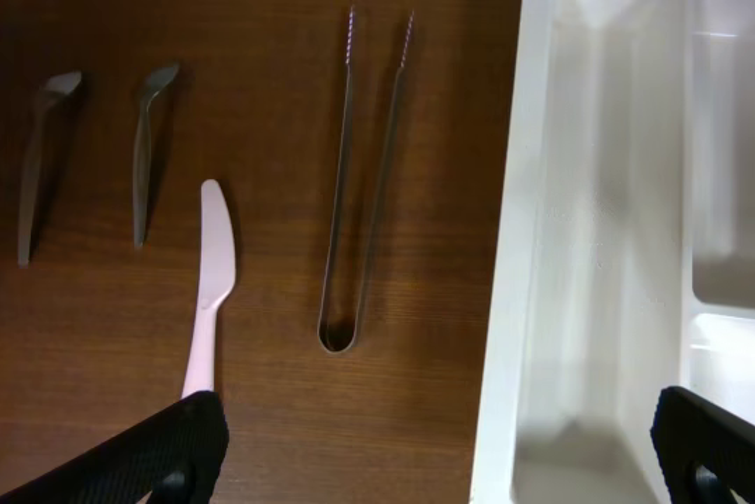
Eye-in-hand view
how far to the silver utensil at pixel (60, 84) from gripper tips in each direction
[mm] Roughly is fine. Write numbers in words. -> two hundred fifty-eight millimetres to the left, forty-one millimetres up and two hundred fifty-two millimetres forward
How far forward until the jaws are level with the pale plastic knife at pixel (216, 254)? [mm] Roughly is fine. Write numbers in words. -> one hundred seventy-eight millimetres
Please report the left/right offset of the pale plastic knife at pixel (216, 254) from the gripper. [mm] Roughly is fine. Write numbers in words. -> one hundred thirty-nine millimetres to the left
